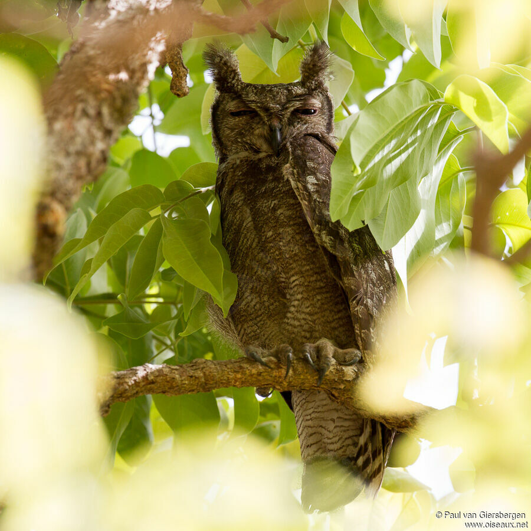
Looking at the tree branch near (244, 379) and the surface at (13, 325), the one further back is the tree branch near (244, 379).
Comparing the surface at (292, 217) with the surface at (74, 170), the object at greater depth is the surface at (292, 217).
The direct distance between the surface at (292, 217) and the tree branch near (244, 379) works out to 25.1 centimetres.
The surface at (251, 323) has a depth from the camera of 105.4 centimetres.
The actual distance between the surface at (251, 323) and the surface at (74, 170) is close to 49.3 centimetres.
